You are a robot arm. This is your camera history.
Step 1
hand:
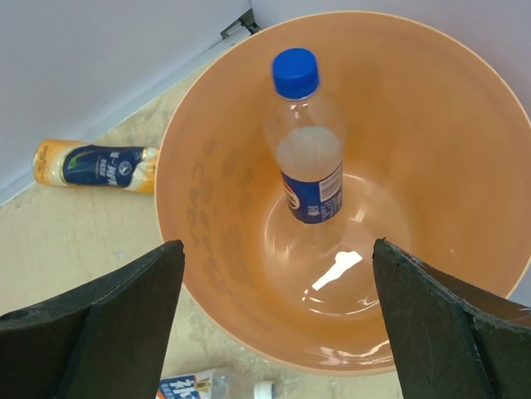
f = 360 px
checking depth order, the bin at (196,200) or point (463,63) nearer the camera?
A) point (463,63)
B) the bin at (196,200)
A)
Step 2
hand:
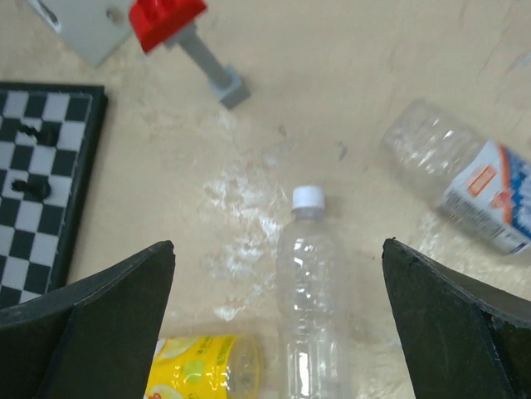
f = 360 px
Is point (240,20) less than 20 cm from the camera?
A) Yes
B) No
B)
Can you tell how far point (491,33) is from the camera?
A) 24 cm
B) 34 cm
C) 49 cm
B)
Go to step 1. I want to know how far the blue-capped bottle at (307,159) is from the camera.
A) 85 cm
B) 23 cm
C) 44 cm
B)
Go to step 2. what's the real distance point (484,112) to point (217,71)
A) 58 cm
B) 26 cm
B)
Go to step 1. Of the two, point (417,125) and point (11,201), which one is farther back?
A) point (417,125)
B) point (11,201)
B)
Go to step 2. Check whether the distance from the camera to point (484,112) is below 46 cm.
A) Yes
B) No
A)
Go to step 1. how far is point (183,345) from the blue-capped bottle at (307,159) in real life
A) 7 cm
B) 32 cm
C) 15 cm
B)
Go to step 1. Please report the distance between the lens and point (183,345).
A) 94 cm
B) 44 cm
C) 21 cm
B)
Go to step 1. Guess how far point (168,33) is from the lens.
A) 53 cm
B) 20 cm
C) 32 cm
A)
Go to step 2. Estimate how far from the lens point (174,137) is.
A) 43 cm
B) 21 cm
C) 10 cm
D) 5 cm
A)
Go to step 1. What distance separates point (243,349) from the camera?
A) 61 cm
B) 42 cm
B)
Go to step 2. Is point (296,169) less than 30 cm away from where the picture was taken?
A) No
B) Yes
A)
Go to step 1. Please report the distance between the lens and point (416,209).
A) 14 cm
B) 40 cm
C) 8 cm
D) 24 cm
B)
